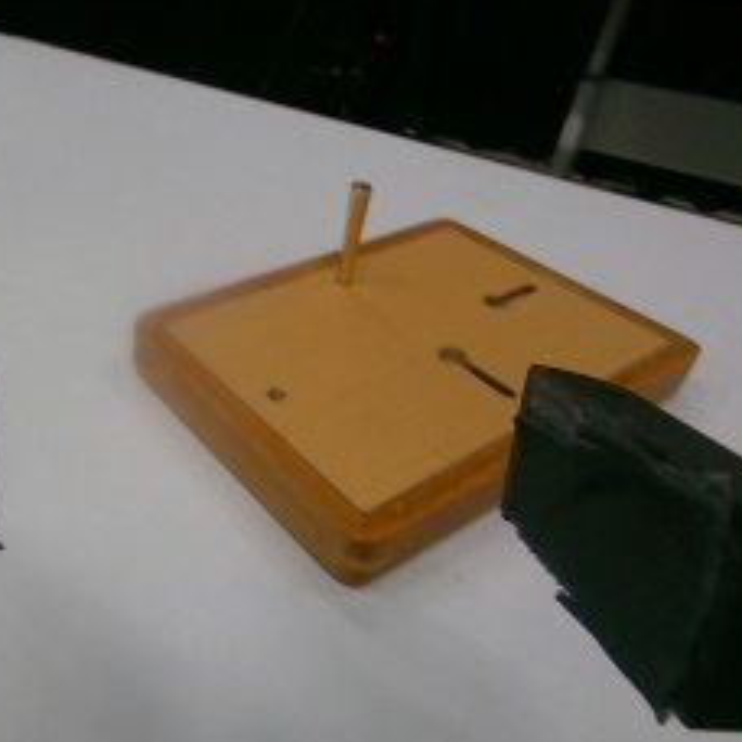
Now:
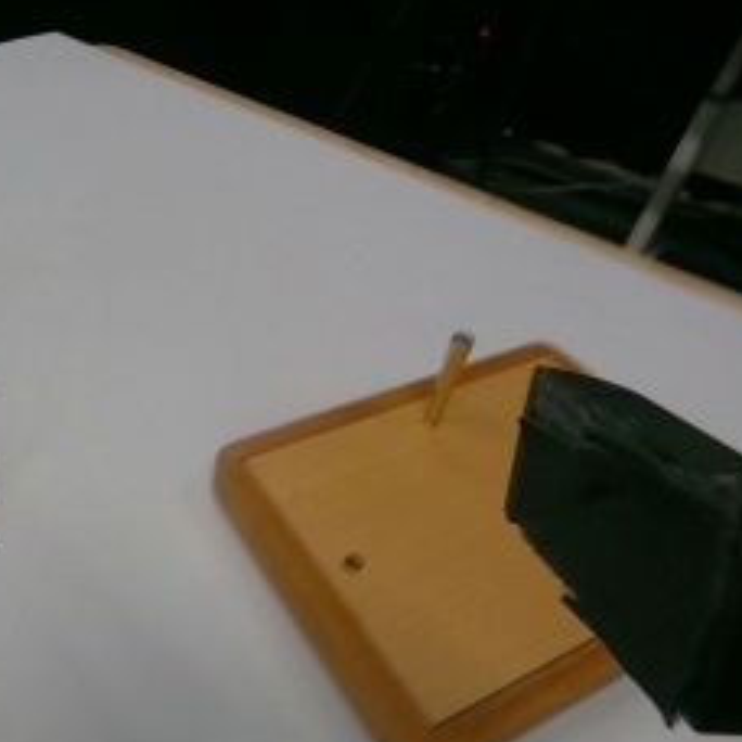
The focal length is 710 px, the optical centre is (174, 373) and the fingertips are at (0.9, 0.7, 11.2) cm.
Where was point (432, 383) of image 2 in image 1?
[342, 254]
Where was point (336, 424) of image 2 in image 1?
[251, 291]
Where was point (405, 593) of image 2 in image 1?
[327, 415]
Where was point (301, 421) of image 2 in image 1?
[216, 291]
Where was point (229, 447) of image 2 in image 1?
[145, 316]
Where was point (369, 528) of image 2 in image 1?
[288, 368]
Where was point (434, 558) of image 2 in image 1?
[354, 386]
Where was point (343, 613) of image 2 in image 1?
[269, 435]
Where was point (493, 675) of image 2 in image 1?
[416, 470]
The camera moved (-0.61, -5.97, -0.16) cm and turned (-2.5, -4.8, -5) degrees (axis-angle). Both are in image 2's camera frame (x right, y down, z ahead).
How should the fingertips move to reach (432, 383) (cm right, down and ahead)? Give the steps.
Match in image 1: (342, 254)
Lens distortion: small
With the camera's turn undone = (342, 254) rotated by (2.5, 4.8, 5) degrees = (419, 237)
Shift in y = 237 - 383 = -146 px
Pixels from centre = 237 - 373 = -136 px
Depth = (focal length * move down - pixels from centre * move ahead) / shift = (710 * (-5.97) - (-136) * (-0.16)) / (-146) = (-4238.7 - 21.76) / (-146) = -4260.46 / (-146) = 29.2 cm
Right of the camera = (x - centre x) * depth / focal length = (432 - 174) * 29.2 / 710 = 10.6 cm
Down from the camera = (y - centre y) * depth / focal length = (383 - 373) * 29.2 / 710 = 0.4 cm
Offset = (right, down, depth) - fingertips = (10.6, 0.4, 29.2) - (0.9, 0.7, 11.2) = (9.7, -0.3, 18.0) cm
Between the fingers? no
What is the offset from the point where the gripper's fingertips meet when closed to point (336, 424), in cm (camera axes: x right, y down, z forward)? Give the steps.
Match in image 1: (251, 291)
Lens distortion: small
With the camera's turn undone = (251, 291) rotated by (2.5, 4.8, 5) degrees = (321, 268)
Shift in y = 268 - 424 = -156 px
Pixels from centre = 268 - 373 = -105 px
Depth = (focal length * move down - pixels from centre * move ahead) / shift = (710 * (-5.97) - (-105) * (-0.16)) / (-156) = (-4238.7 - 16.8) / (-156) = -4255.5 / (-156) = 27.3 cm
Right of the camera = (x - centre x) * depth / focal length = (336 - 174) * 27.3 / 710 = 6.2 cm
Down from the camera = (y - centre y) * depth / focal length = (424 - 373) * 27.3 / 710 = 2.0 cm
Offset = (right, down, depth) - fingertips = (6.2, 2.0, 27.3) - (0.9, 0.7, 11.2) = (5.3, 1.3, 16.1) cm
Between the fingers? no
